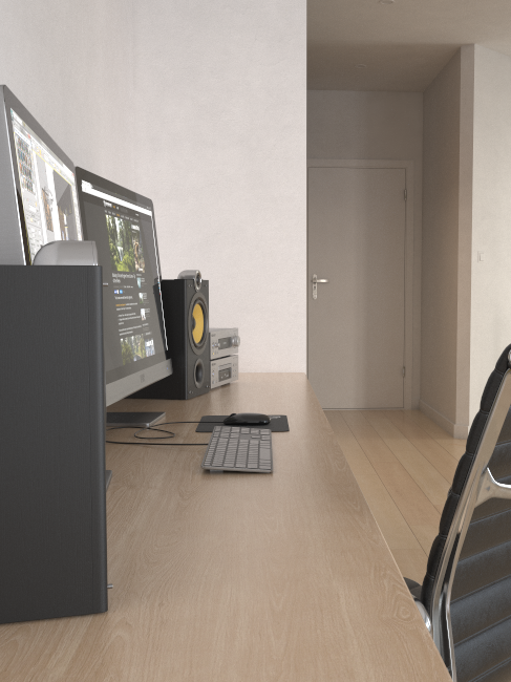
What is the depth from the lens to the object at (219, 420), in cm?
209.8
